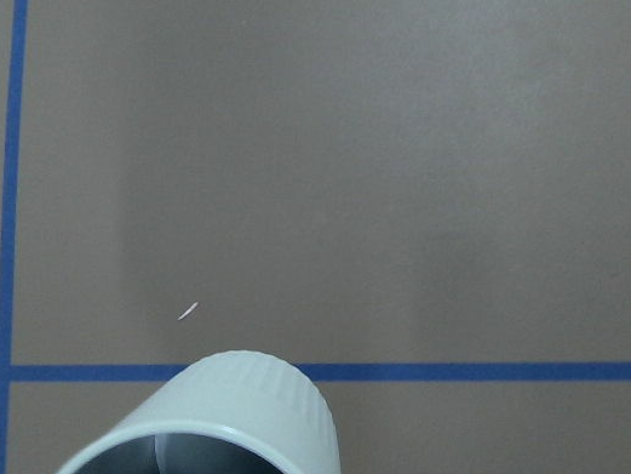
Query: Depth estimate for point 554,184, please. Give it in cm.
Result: 32.0 cm
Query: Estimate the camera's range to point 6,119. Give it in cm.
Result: 36.6 cm
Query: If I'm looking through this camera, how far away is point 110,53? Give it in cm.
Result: 36.5 cm
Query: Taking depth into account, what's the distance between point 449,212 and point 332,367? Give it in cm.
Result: 11.1 cm
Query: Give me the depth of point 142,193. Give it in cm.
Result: 34.7 cm
